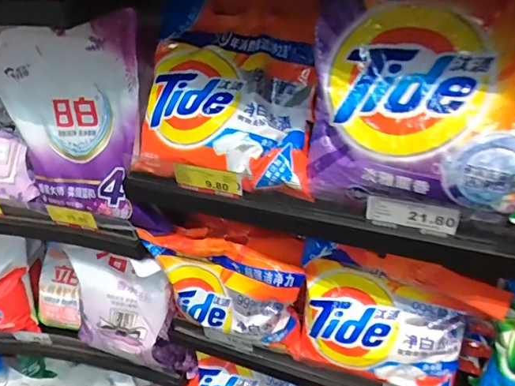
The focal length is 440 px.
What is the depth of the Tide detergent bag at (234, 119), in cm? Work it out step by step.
Edges: (146, 108), (309, 132)
Actual size ≈ 20.8 cm
Apparent size = √((309 − 146)² + (132 − 108)²) = 165 px
Distance from the camera = focal length × actual size / apparent size = 440 × 20.8 / 165 = 55.5 cm
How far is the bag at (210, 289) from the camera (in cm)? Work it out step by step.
Edges: (136, 230), (303, 285)
Actual size ≈ 27.1 cm
Apparent size = √((303 − 136)² + (285 − 230)²) = 176 px
Distance from the camera = focal length × actual size / apparent size = 440 × 27.1 / 176 = 67.8 cm
